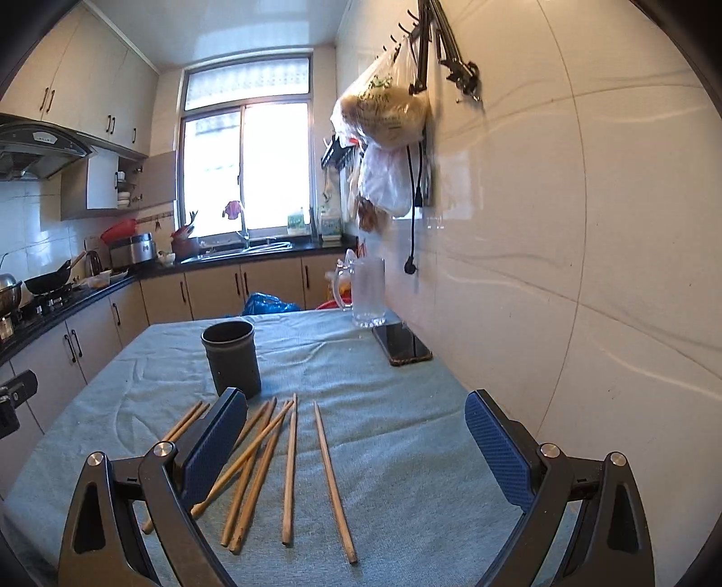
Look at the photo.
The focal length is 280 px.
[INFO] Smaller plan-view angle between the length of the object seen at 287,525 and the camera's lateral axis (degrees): 82
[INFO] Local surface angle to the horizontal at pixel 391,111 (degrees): 85
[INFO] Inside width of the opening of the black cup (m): 0.07
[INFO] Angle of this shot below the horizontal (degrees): 15
